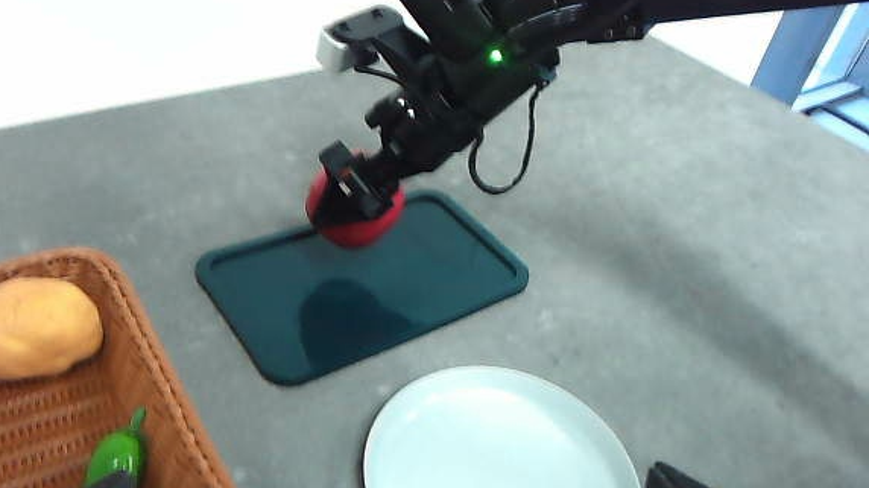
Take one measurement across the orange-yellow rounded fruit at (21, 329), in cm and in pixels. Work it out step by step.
Real size ≈ 6.6 cm
Edge pixels: (21, 277), (21, 379)
Apparent size = 379 − 277 = 102 px
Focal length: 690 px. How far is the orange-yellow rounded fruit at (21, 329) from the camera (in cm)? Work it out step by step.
Distance from the camera = focal length × real size / apparent size = 690 × 6.6 / 102 = 44.6 cm
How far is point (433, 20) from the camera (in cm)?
43.5
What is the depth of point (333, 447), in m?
0.48
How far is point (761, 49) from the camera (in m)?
1.57
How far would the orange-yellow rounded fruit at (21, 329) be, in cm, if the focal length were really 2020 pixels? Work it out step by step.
Distance from the camera = focal length × real size / apparent size = 2020 × 6.6 / 102 = 130.7 cm
